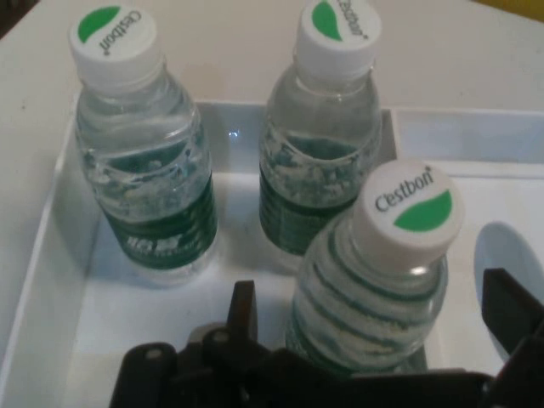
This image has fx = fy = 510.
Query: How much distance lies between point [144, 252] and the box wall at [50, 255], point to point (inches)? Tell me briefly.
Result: roughly 1.8 inches
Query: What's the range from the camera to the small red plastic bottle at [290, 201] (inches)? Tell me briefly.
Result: I don't see any small red plastic bottle in this image.
